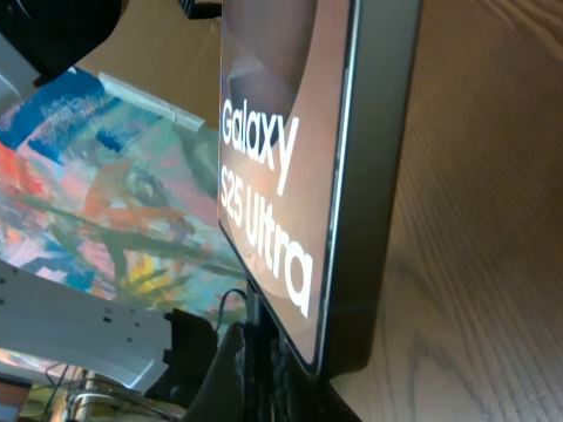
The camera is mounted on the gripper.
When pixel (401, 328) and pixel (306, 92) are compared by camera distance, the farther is pixel (401, 328).
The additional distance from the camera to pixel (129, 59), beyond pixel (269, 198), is 62 cm.
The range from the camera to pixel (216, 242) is 112 cm.
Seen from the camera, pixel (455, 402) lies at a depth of 29 cm.
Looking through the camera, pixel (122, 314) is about 35 cm away.
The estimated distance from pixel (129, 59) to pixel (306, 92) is 75 cm.
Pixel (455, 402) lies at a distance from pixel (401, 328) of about 7 cm.
